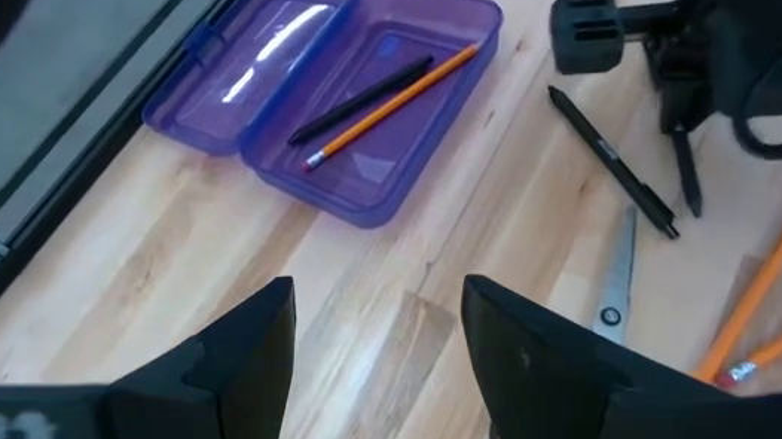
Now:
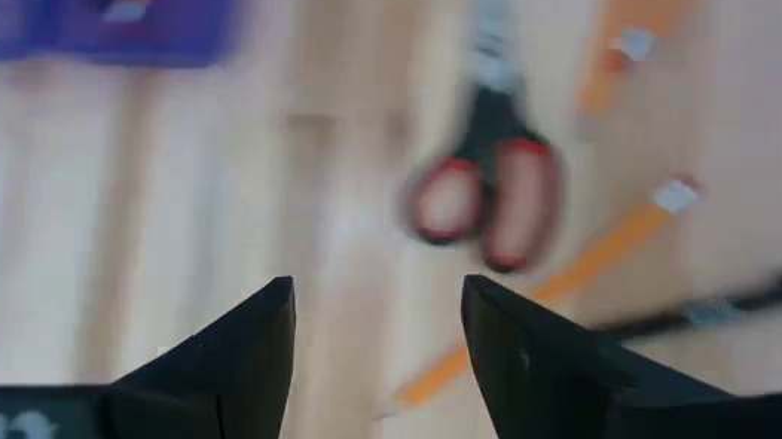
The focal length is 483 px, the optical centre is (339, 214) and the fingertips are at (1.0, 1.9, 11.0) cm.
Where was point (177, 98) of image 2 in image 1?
[324, 241]
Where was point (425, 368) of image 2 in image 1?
out of view
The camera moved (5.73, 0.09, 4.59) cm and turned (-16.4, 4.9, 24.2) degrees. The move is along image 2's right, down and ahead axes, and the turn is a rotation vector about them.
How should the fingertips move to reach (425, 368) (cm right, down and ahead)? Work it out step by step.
In image 1: out of view, so can't triangulate
Depth ≈ 25.2 cm
Right of the camera = (x - centre x) * depth / focal length = (425 - 339) * 25.2 / 483 = 4.5 cm
Down from the camera = (y - centre y) * depth / focal length = (368 - 214) * 25.2 / 483 = 8.0 cm
Offset = (right, down, depth) - fingertips = (4.5, 8.0, 25.2) - (1.0, 1.9, 11.0) = (3.5, 6.1, 14.2) cm
Between the fingers? no
